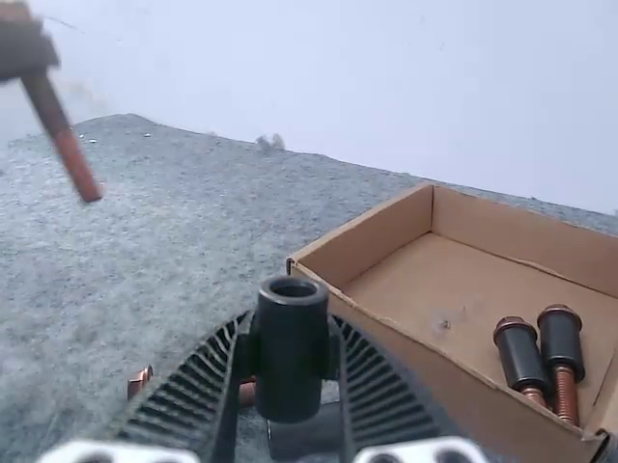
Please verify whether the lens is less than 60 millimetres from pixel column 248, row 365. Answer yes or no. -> no
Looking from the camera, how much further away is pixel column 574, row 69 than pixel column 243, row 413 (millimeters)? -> 171
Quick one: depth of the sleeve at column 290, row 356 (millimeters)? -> 110
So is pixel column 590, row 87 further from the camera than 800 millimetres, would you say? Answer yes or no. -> no
